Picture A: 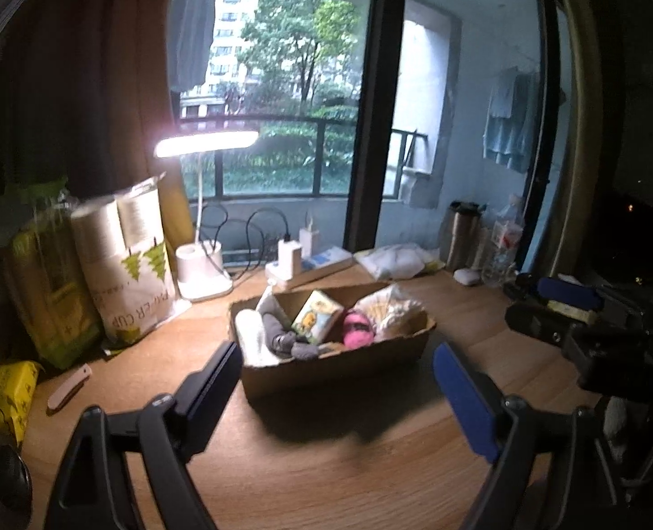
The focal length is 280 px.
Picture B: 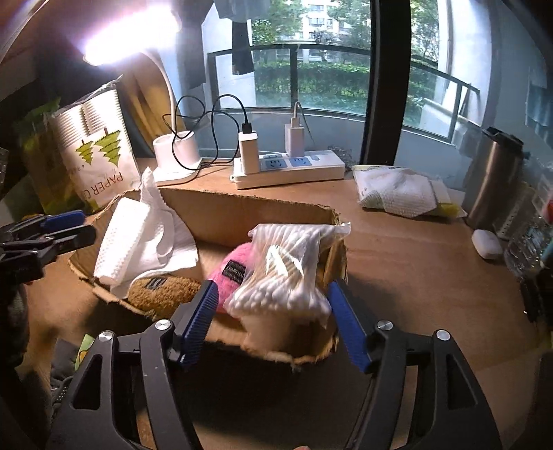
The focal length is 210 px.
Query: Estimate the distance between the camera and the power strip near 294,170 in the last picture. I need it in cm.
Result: 33.5 centimetres
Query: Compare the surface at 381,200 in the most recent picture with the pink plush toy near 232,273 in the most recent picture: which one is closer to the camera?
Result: the pink plush toy near 232,273 in the most recent picture
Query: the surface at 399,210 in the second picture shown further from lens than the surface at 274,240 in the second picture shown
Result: yes
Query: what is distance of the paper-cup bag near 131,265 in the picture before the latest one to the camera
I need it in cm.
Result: 31.3 centimetres
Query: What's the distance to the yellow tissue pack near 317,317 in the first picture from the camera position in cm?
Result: 38.5 centimetres
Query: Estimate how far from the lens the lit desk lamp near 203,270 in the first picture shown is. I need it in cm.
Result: 48.7 centimetres
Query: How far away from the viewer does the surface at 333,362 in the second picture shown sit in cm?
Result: 14.6 centimetres
